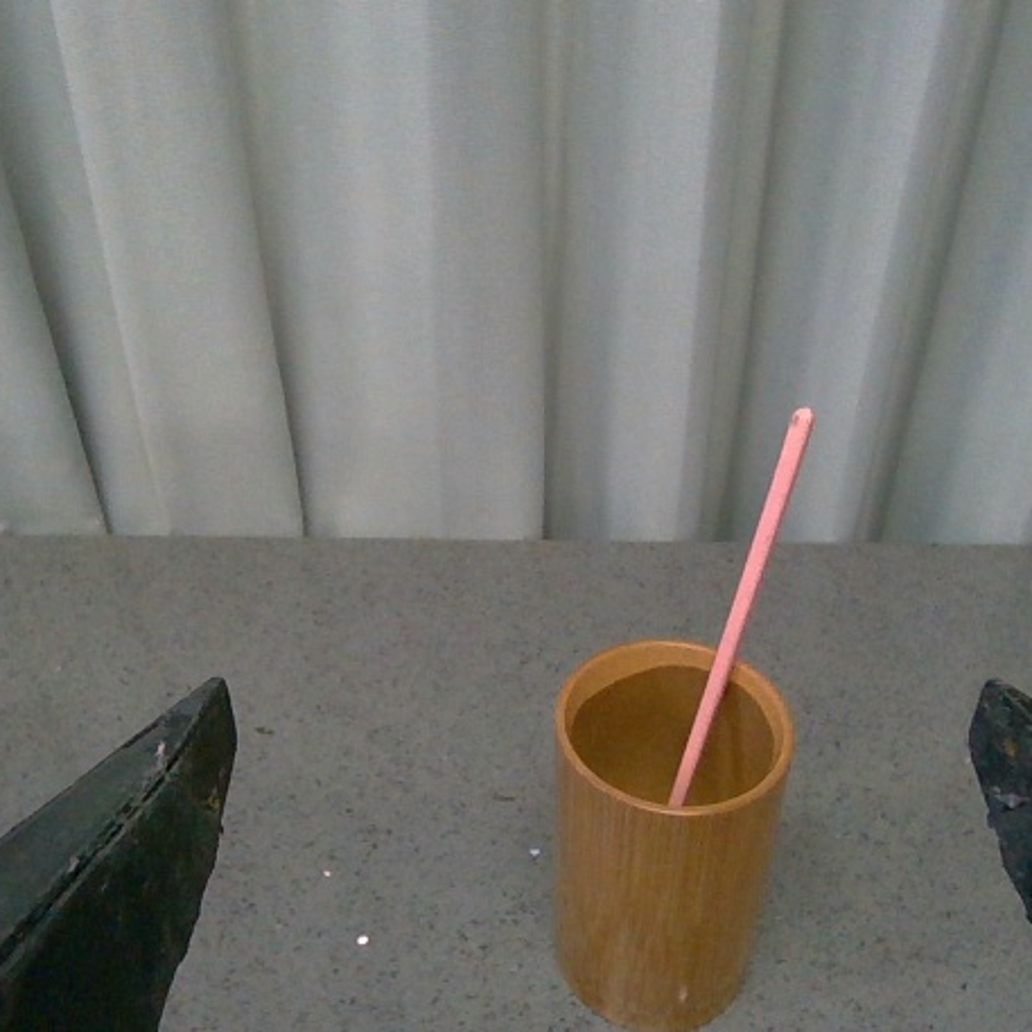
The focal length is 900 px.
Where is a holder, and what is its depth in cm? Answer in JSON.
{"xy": [667, 861], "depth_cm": 28.6}
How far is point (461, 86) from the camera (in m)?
0.479
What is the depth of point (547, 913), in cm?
38.4
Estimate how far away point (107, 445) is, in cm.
62.6
